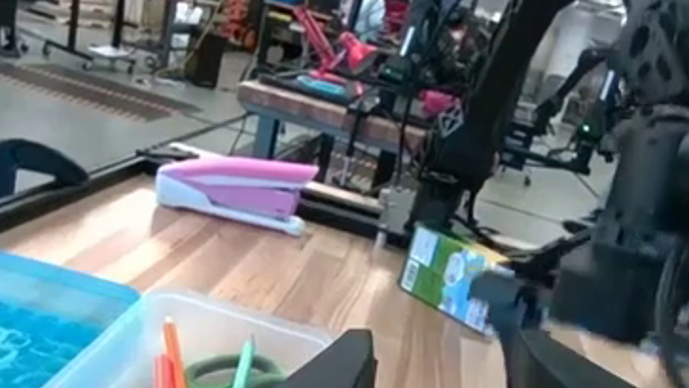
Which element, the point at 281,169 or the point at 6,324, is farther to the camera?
the point at 281,169

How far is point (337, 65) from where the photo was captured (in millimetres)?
2128

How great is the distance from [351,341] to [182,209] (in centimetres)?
62.3

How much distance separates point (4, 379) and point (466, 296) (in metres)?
0.375

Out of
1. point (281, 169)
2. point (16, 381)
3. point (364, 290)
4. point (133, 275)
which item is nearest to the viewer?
point (16, 381)

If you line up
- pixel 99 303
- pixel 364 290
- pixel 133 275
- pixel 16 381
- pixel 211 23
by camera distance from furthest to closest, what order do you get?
pixel 211 23 → pixel 364 290 → pixel 133 275 → pixel 99 303 → pixel 16 381

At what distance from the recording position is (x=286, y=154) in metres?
2.073

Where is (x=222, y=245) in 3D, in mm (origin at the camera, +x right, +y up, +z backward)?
(-120, -52, -619)

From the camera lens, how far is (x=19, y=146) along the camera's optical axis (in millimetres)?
641

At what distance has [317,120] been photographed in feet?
5.843

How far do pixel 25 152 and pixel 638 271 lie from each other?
0.580 m

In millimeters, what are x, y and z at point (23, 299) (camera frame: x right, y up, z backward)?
(-222, -75, -439)

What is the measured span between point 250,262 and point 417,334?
0.574ft

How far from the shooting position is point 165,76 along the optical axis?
530.5cm

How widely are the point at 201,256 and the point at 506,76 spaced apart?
36.7 centimetres

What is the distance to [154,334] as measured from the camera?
421 millimetres

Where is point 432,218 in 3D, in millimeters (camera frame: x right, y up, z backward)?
(110, -31, -753)

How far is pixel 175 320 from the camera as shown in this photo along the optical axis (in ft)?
1.392

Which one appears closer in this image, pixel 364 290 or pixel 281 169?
pixel 364 290

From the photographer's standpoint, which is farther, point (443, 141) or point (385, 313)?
point (443, 141)

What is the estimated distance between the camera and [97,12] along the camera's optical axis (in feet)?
16.762

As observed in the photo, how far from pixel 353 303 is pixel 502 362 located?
0.144 metres

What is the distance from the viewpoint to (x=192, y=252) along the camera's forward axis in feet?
1.926
